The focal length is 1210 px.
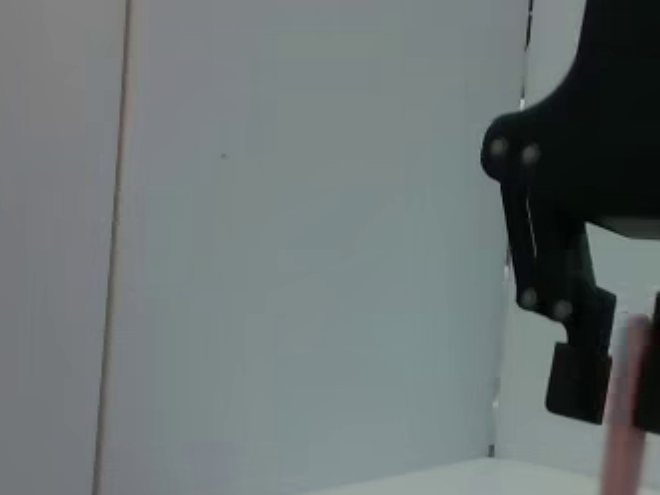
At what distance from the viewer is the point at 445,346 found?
0.91 metres

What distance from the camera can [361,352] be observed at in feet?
2.73

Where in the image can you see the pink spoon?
(619, 484)

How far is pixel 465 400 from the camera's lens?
93.8cm

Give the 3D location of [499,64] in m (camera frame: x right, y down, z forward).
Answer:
(0.130, -0.140, 0.930)

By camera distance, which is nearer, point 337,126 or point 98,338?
point 98,338

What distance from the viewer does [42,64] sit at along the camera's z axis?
1.994 feet

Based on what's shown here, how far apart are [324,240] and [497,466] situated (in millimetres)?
264

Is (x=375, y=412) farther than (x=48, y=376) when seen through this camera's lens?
Yes

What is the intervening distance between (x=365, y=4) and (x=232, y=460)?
30.6 cm

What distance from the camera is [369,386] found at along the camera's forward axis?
842mm

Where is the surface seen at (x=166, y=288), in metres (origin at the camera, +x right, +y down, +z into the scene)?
(-0.091, 0.023, 0.685)

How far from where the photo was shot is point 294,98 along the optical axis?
29.67 inches

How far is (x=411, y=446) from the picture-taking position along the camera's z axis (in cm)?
88.7

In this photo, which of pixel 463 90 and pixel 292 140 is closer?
pixel 292 140

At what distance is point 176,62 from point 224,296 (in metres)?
0.14

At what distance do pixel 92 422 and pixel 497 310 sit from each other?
0.41 m

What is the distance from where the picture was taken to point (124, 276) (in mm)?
661
